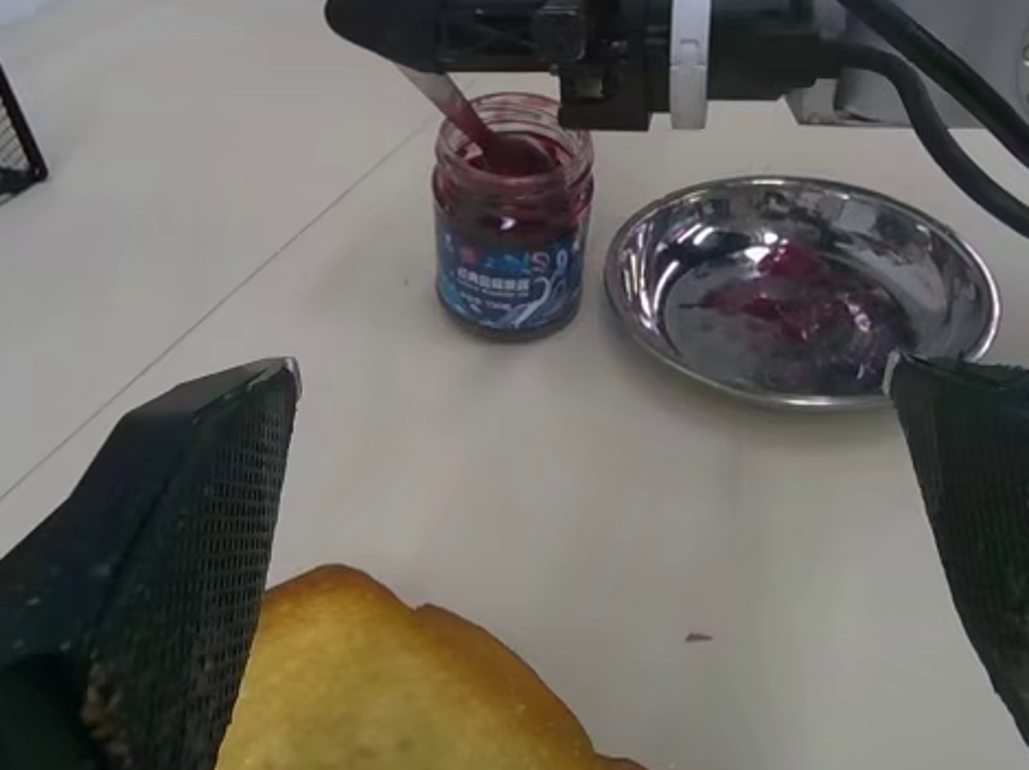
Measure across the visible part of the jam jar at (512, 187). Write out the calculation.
True span: about 8.8 cm
Endpoints: (512, 95), (512, 340)
Apparent span = 340 - 95 = 245 px
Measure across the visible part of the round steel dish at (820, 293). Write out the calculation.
True span: about 13.6 cm
Endpoints: (607, 293), (997, 293)
Apparent span = 997 - 607 = 390 px
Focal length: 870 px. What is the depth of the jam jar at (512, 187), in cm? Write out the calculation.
Depth = focal length * true span / apparent span = 870 * 8.8 / 245 = 31.2 cm
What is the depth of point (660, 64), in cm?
23.3
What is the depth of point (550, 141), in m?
0.296
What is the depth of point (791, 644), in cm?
23.0
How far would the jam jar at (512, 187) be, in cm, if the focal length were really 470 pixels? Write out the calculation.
Depth = focal length * true span / apparent span = 470 * 8.8 / 245 = 16.9 cm
